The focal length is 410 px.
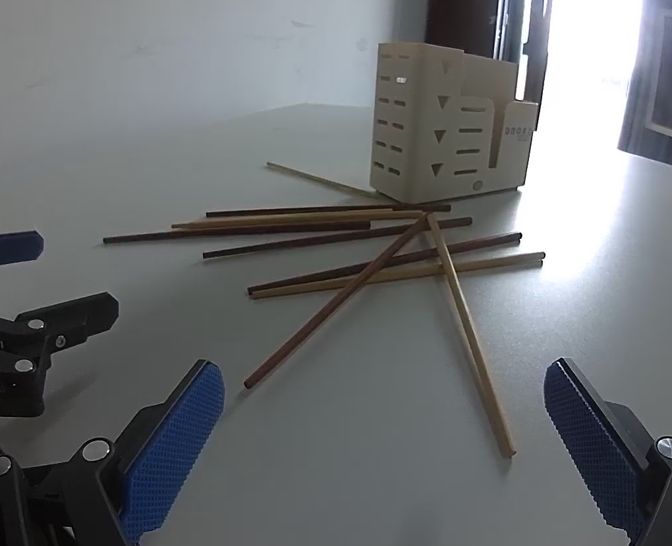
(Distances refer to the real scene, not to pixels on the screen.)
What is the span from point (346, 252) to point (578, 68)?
11.148 ft

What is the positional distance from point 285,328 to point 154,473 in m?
0.16

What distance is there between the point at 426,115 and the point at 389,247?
0.495ft

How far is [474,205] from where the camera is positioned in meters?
0.43

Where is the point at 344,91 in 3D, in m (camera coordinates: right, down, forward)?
(0.018, -0.738, 1.544)

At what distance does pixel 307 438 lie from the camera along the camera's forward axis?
168 millimetres

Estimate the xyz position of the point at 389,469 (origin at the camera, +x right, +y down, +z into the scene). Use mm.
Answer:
(20, 82, 153)

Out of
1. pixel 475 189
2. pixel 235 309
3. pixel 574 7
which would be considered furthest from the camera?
pixel 574 7

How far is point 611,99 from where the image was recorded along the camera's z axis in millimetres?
2517

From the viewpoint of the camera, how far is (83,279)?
27.6 centimetres

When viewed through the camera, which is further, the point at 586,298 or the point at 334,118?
the point at 334,118

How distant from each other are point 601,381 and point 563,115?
11.313 feet

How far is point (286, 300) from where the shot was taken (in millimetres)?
262

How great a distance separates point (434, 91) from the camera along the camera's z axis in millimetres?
353

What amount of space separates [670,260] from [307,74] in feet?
4.17

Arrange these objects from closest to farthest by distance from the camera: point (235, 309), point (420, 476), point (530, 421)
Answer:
point (420, 476) < point (530, 421) < point (235, 309)

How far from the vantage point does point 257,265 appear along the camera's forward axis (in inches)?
11.91

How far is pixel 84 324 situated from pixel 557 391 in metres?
0.18

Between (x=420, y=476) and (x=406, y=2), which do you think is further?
(x=406, y=2)

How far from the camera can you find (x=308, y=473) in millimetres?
151

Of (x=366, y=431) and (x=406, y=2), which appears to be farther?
(x=406, y=2)

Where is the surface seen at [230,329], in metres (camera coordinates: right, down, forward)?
(-0.063, 0.034, 0.234)

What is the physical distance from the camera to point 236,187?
464mm
